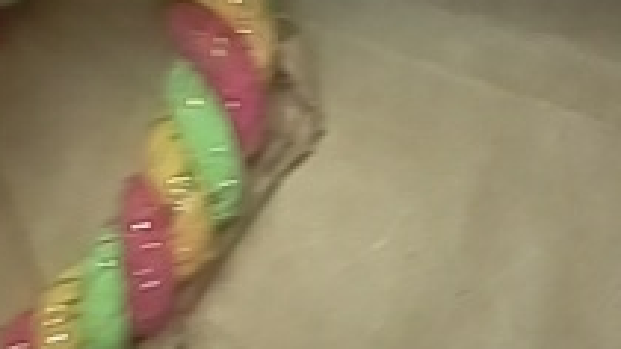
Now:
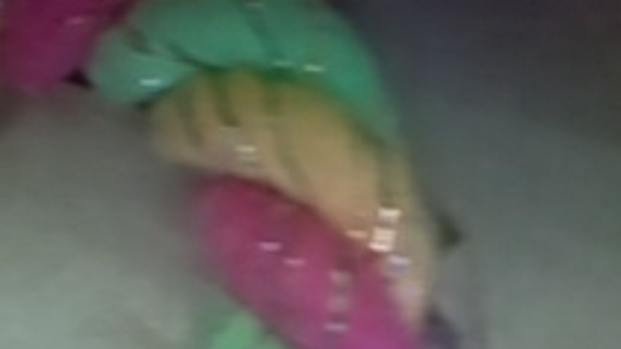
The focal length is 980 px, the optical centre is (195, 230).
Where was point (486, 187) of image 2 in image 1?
[329, 16]
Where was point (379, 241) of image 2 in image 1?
[246, 28]
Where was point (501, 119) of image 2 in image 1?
out of view
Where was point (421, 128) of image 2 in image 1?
out of view
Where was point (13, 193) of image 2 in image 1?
[84, 13]
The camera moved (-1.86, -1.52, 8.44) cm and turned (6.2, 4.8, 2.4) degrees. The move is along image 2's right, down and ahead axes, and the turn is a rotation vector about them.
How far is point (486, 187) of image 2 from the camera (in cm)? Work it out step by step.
Same point in image 1: (329, 16)
Lens distortion: small
Corrected for the turn = (329, 16) rotated by (-6.2, -4.8, -2.4) degrees = (238, 123)
Parallax in x = 238 - 486 = -248 px
Pixels from centre = 238 - 195 = 43 px
Depth = (focal length × move right - pixels from centre × move ahead) / parallax = (980 × (-1.86) - 43 × 8.44) / (-248) = (-1822.8 - 362.92) / (-248) = -2185.72 / (-248) = 8.8 cm
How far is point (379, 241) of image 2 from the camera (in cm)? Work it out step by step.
Same point in image 1: (246, 28)
Lens distortion: small
Corrected for the turn = (246, 28) rotated by (-6.2, -4.8, -2.4) degrees = (157, 136)
Parallax in x = 157 - 379 = -222 px
Pixels from centre = 157 - 195 = -38 px
Depth = (focal length × move right - pixels from centre × move ahead) / parallax = (980 × (-1.86) - (-38) × 8.44) / (-222) = (-1822.8 - (-320.72)) / (-222) = -1502.08 / (-222) = 6.8 cm
